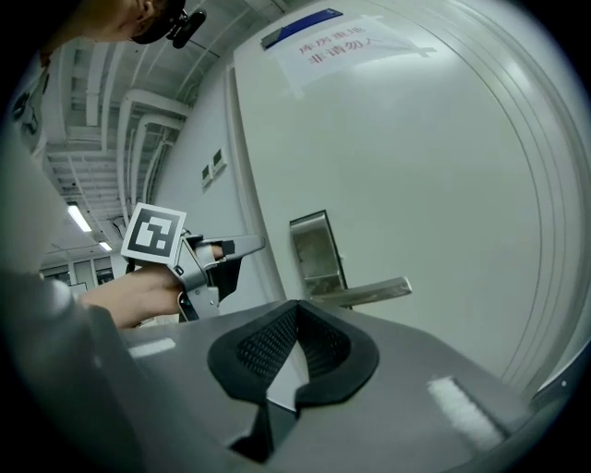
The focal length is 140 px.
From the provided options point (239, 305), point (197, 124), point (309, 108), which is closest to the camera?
point (309, 108)

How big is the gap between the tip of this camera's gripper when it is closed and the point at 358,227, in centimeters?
15.5

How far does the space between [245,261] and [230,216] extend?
0.163 metres

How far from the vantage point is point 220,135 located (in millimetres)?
450

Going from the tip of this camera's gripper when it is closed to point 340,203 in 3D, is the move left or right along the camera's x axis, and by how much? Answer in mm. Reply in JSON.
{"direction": "right", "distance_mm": 75}

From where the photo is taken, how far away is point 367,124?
0.176 meters

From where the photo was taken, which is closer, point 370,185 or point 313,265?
point 370,185

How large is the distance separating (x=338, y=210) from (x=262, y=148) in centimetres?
20.8

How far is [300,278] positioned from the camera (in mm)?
259

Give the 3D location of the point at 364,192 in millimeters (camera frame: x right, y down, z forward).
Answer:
(101, -63, 195)

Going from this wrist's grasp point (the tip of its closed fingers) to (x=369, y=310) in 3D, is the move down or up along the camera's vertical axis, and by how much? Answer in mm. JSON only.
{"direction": "down", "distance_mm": 78}

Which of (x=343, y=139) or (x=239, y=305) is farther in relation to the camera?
(x=239, y=305)

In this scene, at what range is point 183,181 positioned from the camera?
0.671 meters

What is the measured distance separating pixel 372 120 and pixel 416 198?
0.460ft

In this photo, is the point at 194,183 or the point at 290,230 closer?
the point at 290,230

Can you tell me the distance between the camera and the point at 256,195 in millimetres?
356

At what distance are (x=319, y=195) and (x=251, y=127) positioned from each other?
24.4 cm

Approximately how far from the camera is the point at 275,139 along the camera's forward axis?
0.251m

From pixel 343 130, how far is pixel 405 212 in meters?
0.163

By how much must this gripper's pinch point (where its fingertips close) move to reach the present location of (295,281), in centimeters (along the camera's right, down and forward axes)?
(0.4, 3.9, 15.7)

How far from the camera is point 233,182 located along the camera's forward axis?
424 mm

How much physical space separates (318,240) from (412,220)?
149 millimetres

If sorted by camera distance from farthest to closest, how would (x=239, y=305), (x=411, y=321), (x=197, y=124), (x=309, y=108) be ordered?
(x=197, y=124) → (x=239, y=305) → (x=309, y=108) → (x=411, y=321)

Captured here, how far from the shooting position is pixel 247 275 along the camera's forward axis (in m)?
0.427

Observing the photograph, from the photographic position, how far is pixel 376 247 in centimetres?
19.6

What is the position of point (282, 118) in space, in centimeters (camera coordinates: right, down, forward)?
(-3.2, -23.8, 23.9)

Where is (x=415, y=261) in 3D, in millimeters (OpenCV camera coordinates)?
(175, 41, 170)
